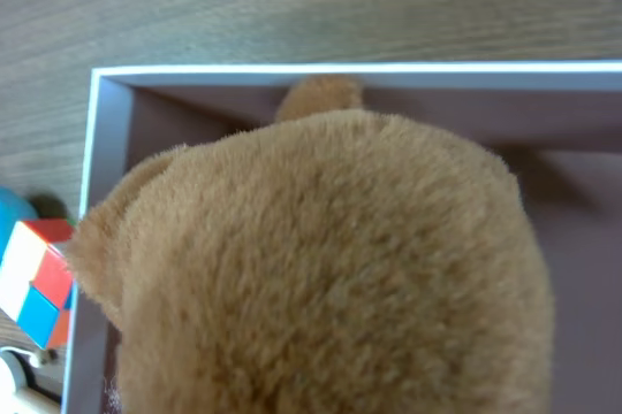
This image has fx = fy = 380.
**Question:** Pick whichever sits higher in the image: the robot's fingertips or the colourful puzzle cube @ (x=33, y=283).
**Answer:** the colourful puzzle cube @ (x=33, y=283)

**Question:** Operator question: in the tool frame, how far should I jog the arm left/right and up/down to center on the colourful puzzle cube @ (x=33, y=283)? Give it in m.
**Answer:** 0.135 meters left, 0.041 meters down

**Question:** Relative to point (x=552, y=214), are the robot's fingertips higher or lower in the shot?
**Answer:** lower

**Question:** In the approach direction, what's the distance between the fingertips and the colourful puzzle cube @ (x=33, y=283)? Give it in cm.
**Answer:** 7.9 centimeters

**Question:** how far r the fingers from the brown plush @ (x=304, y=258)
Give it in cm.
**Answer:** 5.0 centimeters

